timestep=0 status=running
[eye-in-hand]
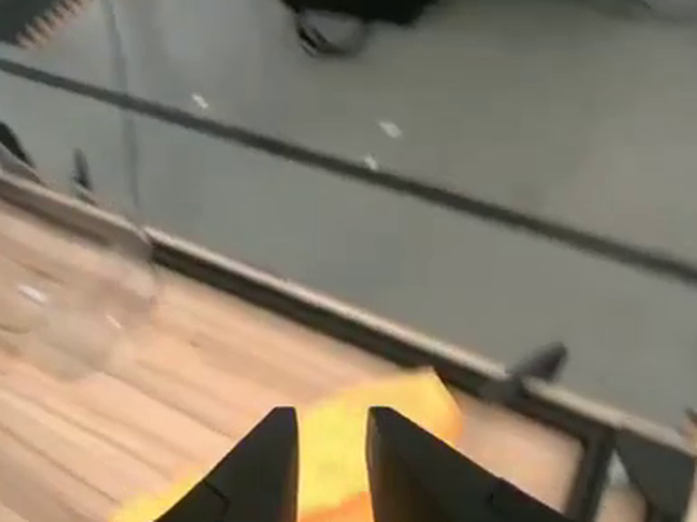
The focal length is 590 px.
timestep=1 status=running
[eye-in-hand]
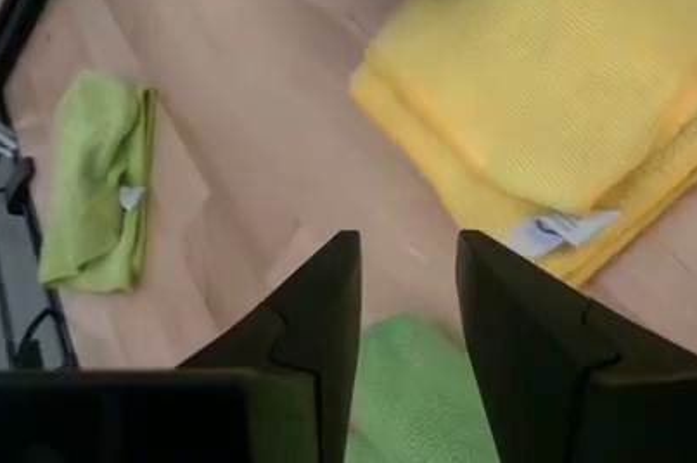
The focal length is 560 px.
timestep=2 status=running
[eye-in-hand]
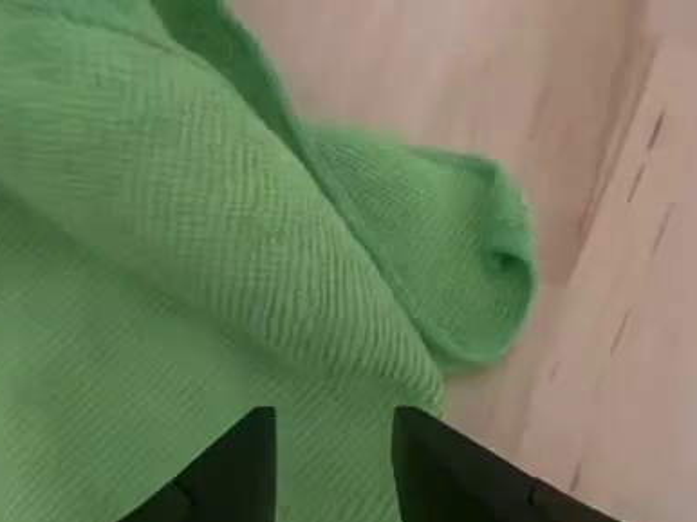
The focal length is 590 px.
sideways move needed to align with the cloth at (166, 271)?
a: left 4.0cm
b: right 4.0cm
a
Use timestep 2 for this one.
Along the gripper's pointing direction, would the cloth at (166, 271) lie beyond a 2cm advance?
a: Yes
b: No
a
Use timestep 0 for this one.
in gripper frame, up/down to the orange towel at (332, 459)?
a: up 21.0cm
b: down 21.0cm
b
